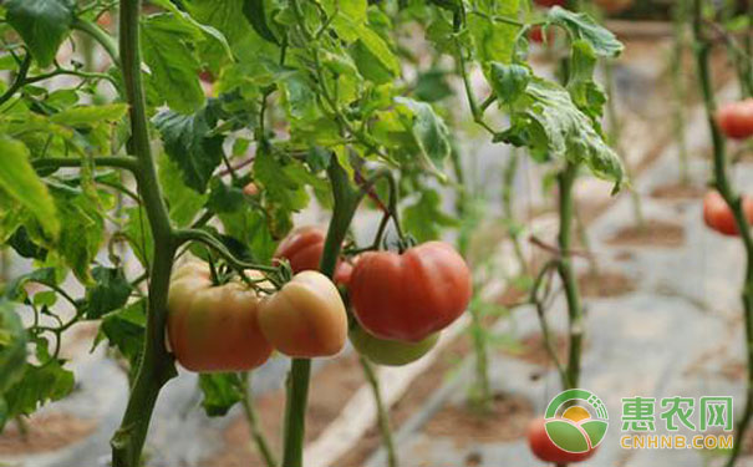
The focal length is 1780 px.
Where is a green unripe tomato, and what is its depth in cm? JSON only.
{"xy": [390, 348], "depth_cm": 135.2}
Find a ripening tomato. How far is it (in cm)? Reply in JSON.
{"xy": [410, 290], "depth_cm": 128.7}
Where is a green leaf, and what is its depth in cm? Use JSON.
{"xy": [561, 131], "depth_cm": 114.4}
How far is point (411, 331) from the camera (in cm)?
129.9
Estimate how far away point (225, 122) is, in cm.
121.3
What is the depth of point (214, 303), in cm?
116.9
